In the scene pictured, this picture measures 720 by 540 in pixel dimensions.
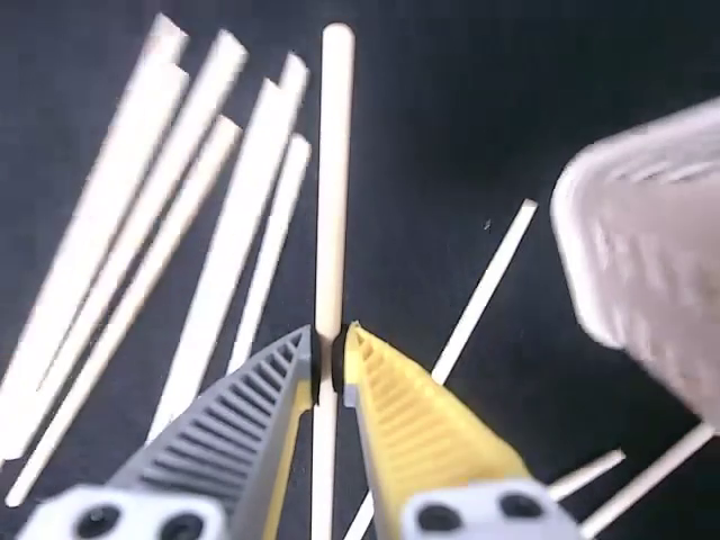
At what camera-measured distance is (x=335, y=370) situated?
5.35 inches

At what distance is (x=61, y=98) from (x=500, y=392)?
174mm

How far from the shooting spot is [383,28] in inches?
5.51

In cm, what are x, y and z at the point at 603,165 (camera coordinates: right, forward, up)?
(7.5, 15.6, 3.3)

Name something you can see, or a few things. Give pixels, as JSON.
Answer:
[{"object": "pale wooden chopstick", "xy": [333, 168]}]

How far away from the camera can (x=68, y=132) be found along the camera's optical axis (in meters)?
0.152

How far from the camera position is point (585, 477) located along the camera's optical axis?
0.675 feet

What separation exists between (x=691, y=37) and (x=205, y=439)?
0.524 feet

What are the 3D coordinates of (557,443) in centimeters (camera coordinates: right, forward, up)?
(7.8, 19.9, -6.6)

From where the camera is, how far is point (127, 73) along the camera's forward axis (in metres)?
0.145

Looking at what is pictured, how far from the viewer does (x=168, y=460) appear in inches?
3.39

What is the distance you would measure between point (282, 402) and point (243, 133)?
0.084 metres

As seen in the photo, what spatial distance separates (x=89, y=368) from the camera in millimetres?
183

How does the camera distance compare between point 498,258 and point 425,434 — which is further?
point 498,258

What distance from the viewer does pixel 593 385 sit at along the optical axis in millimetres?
188

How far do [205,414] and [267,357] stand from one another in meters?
0.022

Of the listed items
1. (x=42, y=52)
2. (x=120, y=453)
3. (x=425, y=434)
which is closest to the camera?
(x=425, y=434)
